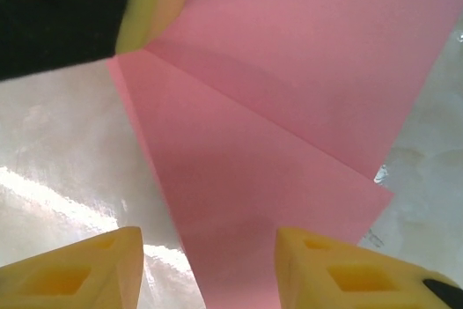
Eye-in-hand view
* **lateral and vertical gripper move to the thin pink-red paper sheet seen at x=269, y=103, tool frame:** 0.7 inches right, 1.1 inches up
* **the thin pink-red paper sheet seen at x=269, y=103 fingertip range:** 1.8 inches
